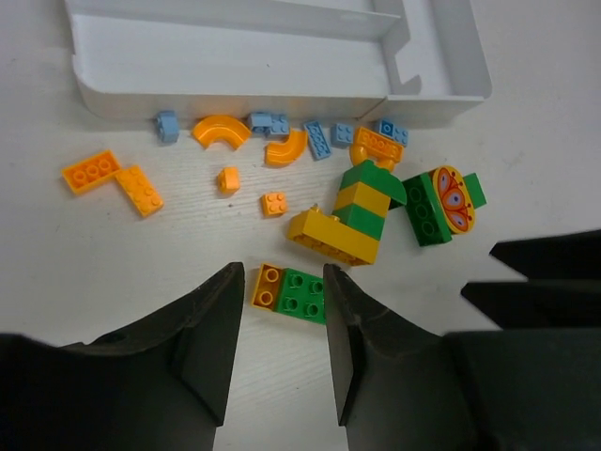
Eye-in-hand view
(1) State the lateral offset of the green brick located at 353,215 with respect to the gripper tips.
Solution: Right: 4 centimeters
(2) Are the gripper fingertips closer than 20 centimeters to the white tray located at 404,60? Return a boolean.
Solution: False
(3) Measure the sideways offset of the green lego located at 426,216 from the jaws.
Solution: Right: 12 centimeters
(4) How far ahead along the tool axis is the green brick located at 353,215 from the TCP?
Solution: 10 centimeters
